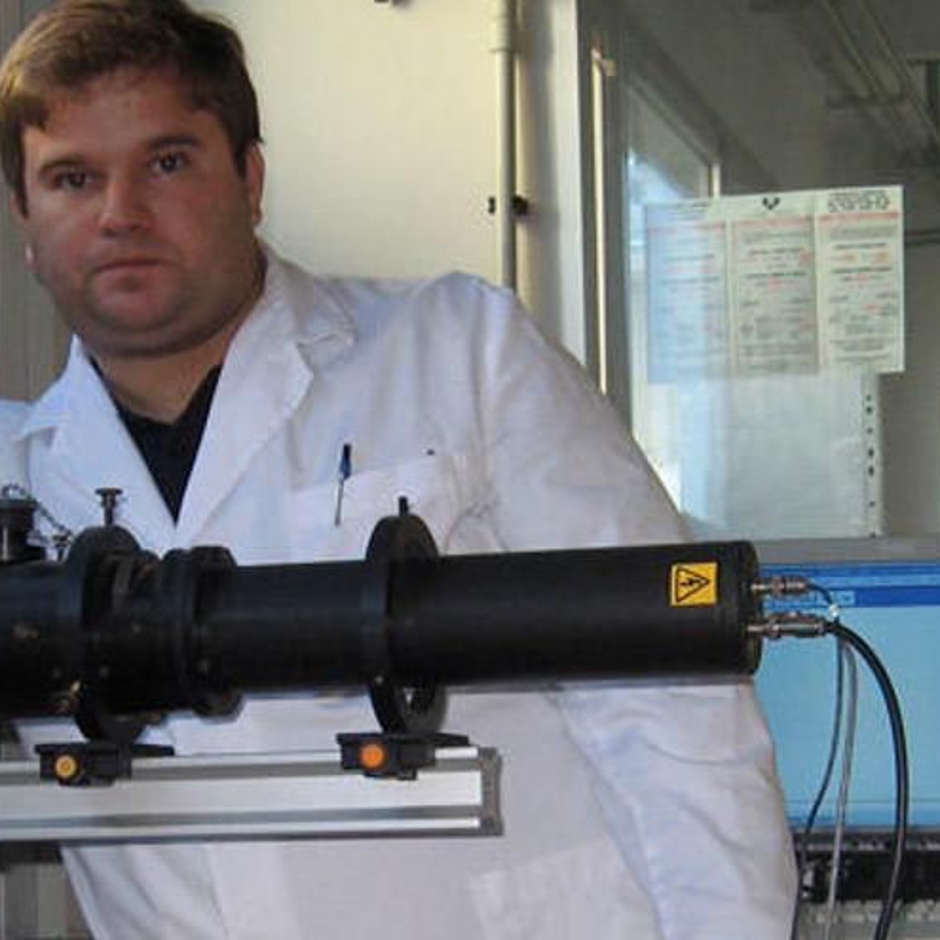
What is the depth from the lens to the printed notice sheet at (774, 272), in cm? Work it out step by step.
Edge pixels: (645, 284), (905, 284)
Actual size parallel to the image plane ≈ 32.6 cm
Size in pixels = 905 - 645 = 260 px
Focal length ≈ 2360 px
Depth = focal length * actual size / size in pixels = 2360 * 32.6 / 260 = 295.9 cm
